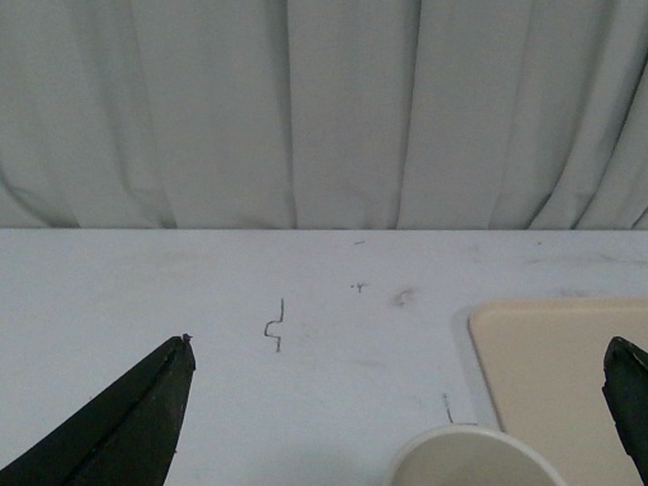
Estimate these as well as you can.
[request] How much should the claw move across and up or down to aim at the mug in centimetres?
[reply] 6.1cm right; 20.2cm down
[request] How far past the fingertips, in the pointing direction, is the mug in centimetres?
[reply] roughly 10.4cm
